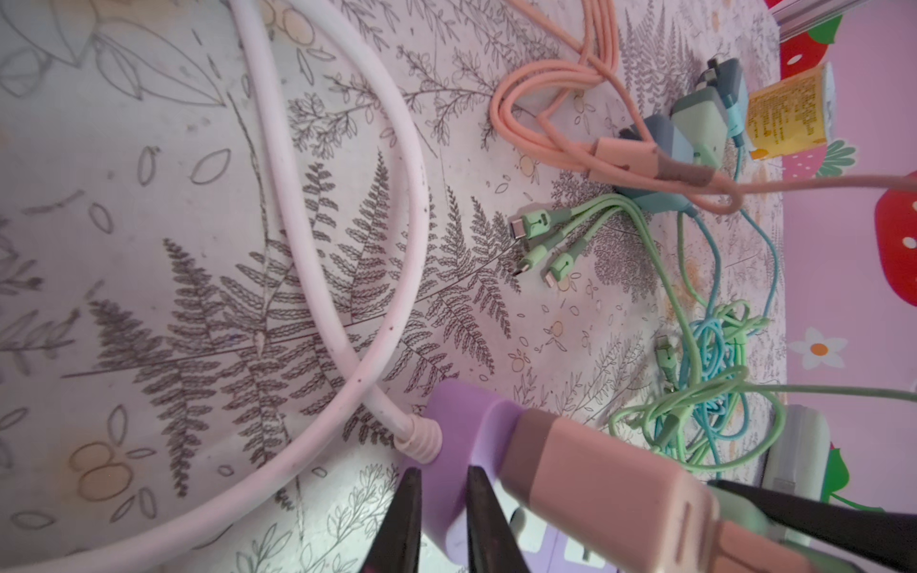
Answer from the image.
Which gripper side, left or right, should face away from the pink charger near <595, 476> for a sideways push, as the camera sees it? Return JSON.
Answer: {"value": "left"}
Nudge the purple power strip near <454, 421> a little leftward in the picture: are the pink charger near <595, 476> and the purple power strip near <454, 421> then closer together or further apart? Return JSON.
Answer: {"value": "further apart"}
